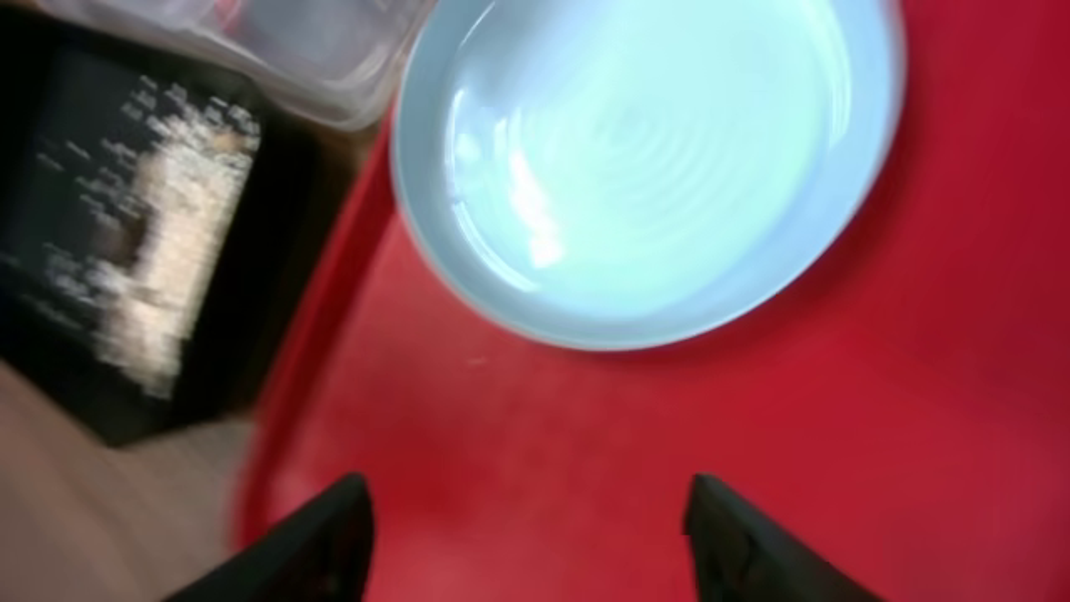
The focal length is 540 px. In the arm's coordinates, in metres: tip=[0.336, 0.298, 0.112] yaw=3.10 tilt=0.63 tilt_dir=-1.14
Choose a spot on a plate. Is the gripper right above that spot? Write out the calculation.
Plate: pixel (641, 141)
Going straight down, the gripper lands at: (627, 429)
Offset right in the picture ≈ 0.007 m
Offset up in the picture ≈ 0.112 m
Picture right, in the arm's axes = (cos(yaw), sin(yaw)) = (cos(3.10), sin(3.10)) = (-0.999, 0.042)
Picture up, in the arm's axes = (-sin(yaw), cos(yaw)) = (-0.042, -0.999)
Move = offset right · picture right + offset up · picture up = 0.007 · (-0.999, 0.042) + 0.112 · (-0.042, -0.999) = (-0.012, -0.112) m
New position = tip + move = (0.336, 0.298) + (-0.012, -0.112) = (0.324, 0.186) m
Distance to move = √((-0.012)² + (-0.112)²) = 0.113 m
Lined up (within 0.02 m)? 0.113 ≥ 0.02, so no
